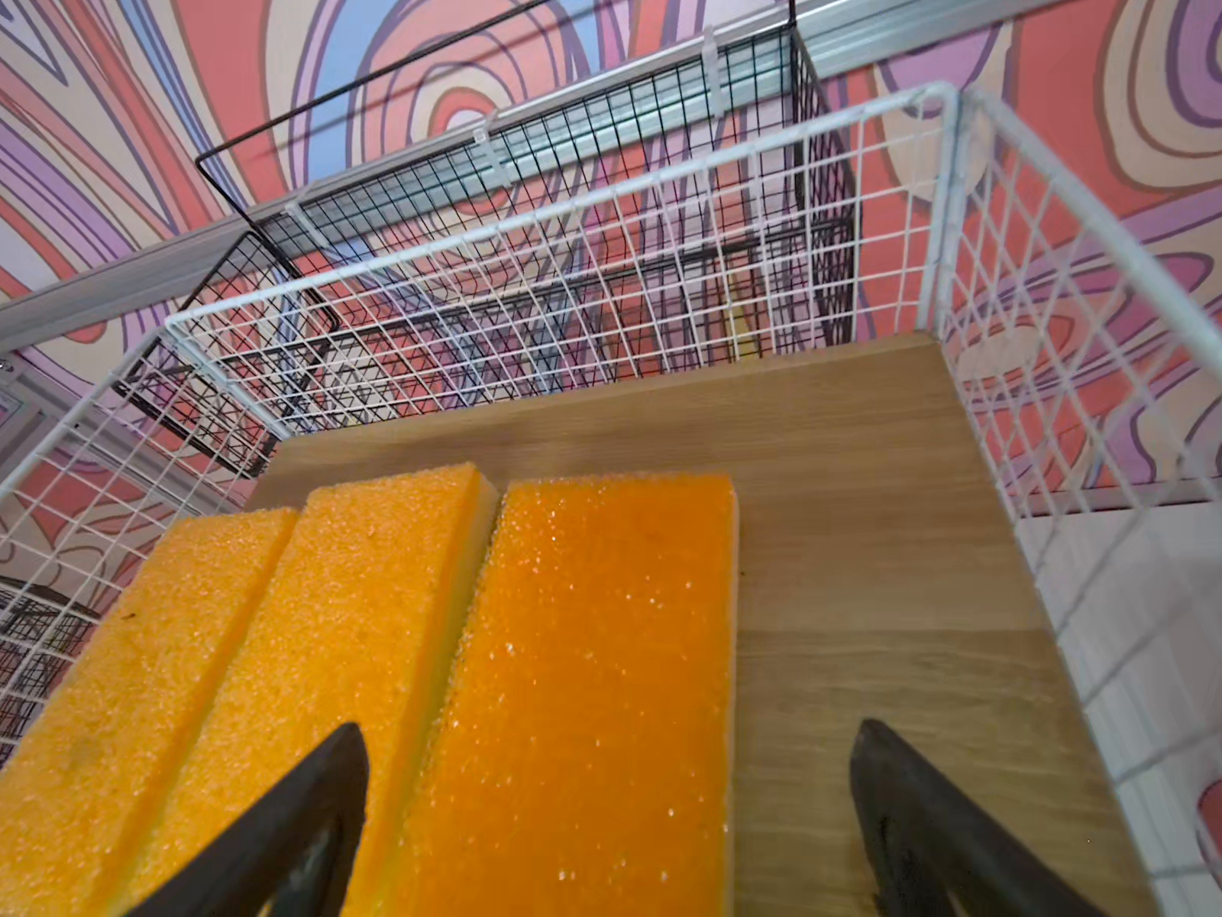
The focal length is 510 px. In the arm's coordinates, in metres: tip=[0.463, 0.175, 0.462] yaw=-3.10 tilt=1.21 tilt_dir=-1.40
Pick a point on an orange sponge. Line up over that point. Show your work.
Orange sponge: pixel (567, 813)
Where the gripper would land: (631, 770)
Error right in the picture ≈ -0.013 m
Error up in the picture ≈ -0.007 m
Picture right, in the arm's axes = (cos(yaw), sin(yaw)) = (cos(-3.10), sin(-3.10)) = (-0.999, -0.042)
Picture up, in the arm's axes = (-sin(yaw), cos(yaw)) = (0.042, -0.999)
Move = error right × picture right + error up × picture up = -0.013 × (-0.999, -0.042) + (-0.007) × (0.042, -0.999) = (0.013, 0.008) m
Target = tip + move = (0.463, 0.175) + (0.013, 0.008) = (0.476, 0.183) m
Distance to move = √(0.013² + 0.008²) = 0.015 m
Lined up already (within 0.02 m)? 0.015 < 0.02, so yes
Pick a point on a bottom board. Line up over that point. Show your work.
Bottom board: pixel (893, 625)
Where the gripper would land: (631, 770)
Error right in the picture ≈ 0.061 m
Error up in the picture ≈ 0.027 m
Picture right, in the arm's axes = (cos(yaw), sin(yaw)) = (cos(-3.10), sin(-3.10)) = (-0.999, -0.042)
Picture up, in the arm's axes = (-sin(yaw), cos(yaw)) = (0.042, -0.999)
Move = error right × picture right + error up × picture up = 0.061 × (-0.999, -0.042) + 0.027 × (0.042, -0.999) = (-0.060, -0.030) m
Target = tip + move = (0.463, 0.175) + (-0.060, -0.030) = (0.403, 0.145) m
Distance to move = √((-0.060)² + (-0.030)²) = 0.067 m
Lined up already (within 0.02 m)? 0.067 ≥ 0.02, so no
